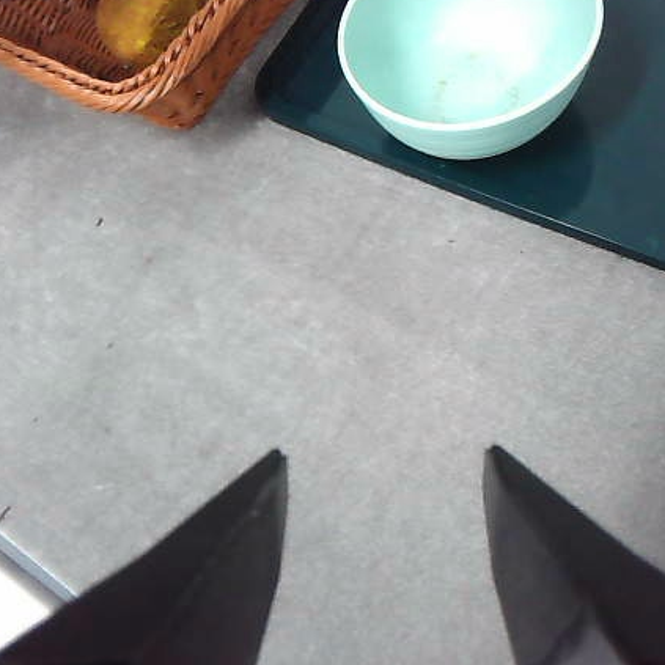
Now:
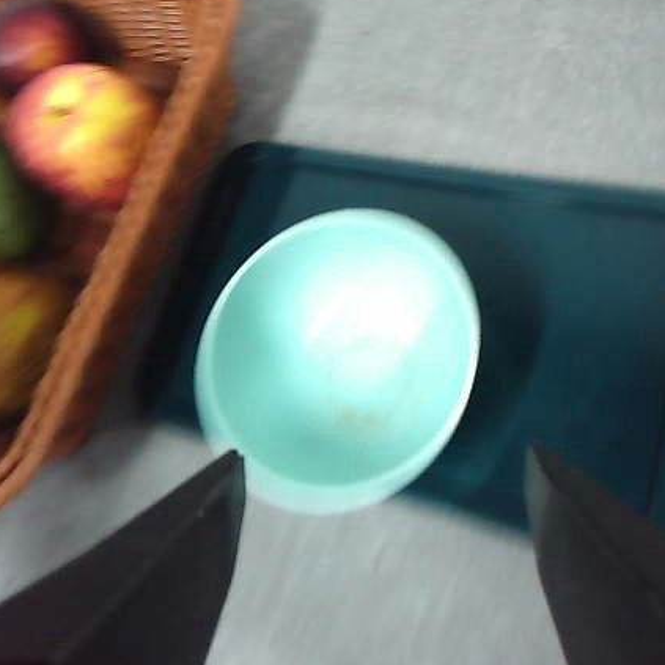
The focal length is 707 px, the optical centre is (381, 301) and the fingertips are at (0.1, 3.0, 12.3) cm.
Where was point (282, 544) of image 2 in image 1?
[363, 221]
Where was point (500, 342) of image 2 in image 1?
[601, 87]
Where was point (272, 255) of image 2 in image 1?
out of view
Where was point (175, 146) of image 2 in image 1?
out of view
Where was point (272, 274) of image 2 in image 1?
out of view
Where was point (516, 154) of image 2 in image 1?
out of view
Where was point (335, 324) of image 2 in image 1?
[457, 36]
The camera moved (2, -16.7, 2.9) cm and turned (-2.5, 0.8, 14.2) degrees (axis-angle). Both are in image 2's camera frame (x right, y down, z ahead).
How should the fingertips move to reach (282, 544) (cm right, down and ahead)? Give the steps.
Match in image 1: (363, 221)
Lens distortion: small
Corrected for the turn = (363, 221) rotated by (2.5, -0.8, -14.2) degrees = (330, 198)
Shift in y = 198 - 544 = -346 px
Pixels from centre = 198 - 301 = -103 px
Depth = (focal length * move down - pixels from centre * move ahead) / shift = (707 * (-16.7) - (-103) * 2.9) / (-346) = (-11806.9 - (-298.7)) / (-346) = -11508.2 / (-346) = 33.3 cm
Right of the camera = (x - centre x) * depth / focal length = (282 - 381) * 33.3 / 707 = -4.7 cm
Down from the camera = (y - centre y) * depth / focal length = (544 - 301) * 33.3 / 707 = 11.4 cm
From the fingertips = (right, down, depth) - fingertips = (-4.7, 11.4, 33.3) - (0.1, 3.0, 12.3) = (-4.8, 8.4, 21.0) cm
Between the fingers? no
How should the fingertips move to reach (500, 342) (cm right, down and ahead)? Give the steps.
Match in image 1: (601, 87)
Lens distortion: small
Corrected for the turn = (601, 87) rotated by (2.5, -0.8, -14.2) degrees = (530, 7)
Shift in y = 7 - 342 = -335 px
Pixels from centre = 7 - 301 = -294 px
Depth = (focal length * move down - pixels from centre * move ahead) / shift = (707 * (-16.7) - (-294) * 2.9) / (-335) = (-11806.9 - (-852.6)) / (-335) = -10954.3 / (-335) = 32.7 cm
Right of the camera = (x - centre x) * depth / focal length = (500 - 381) * 32.7 / 707 = 5.5 cm
Down from the camera = (y - centre y) * depth / focal length = (342 - 301) * 32.7 / 707 = 1.9 cm
From the fingertips = (right, down, depth) - fingertips = (5.5, 1.9, 32.7) - (0.1, 3.0, 12.3) = (5.4, -1.1, 20.4) cm
Between the fingers? no
